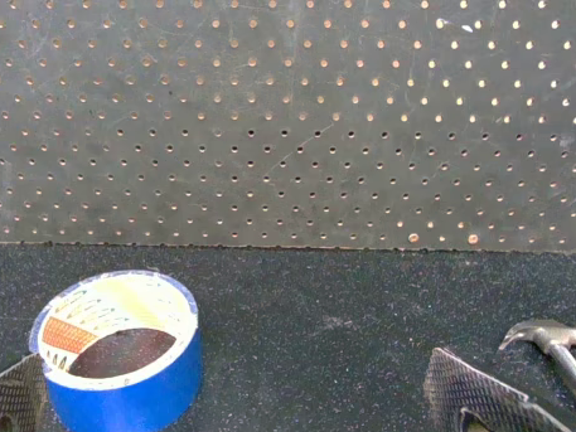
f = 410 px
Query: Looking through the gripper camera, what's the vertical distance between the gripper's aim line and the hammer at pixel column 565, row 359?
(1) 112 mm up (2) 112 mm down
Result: (2) 112 mm down
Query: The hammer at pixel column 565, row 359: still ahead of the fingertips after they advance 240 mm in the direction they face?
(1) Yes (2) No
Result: (2) No
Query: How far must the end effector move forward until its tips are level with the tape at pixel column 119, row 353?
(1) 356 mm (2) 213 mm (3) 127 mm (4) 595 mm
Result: (3) 127 mm
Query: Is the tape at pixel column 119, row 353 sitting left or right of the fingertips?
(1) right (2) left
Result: (2) left
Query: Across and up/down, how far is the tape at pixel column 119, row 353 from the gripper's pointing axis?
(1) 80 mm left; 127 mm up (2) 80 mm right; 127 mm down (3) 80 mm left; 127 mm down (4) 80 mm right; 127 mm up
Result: (3) 80 mm left; 127 mm down
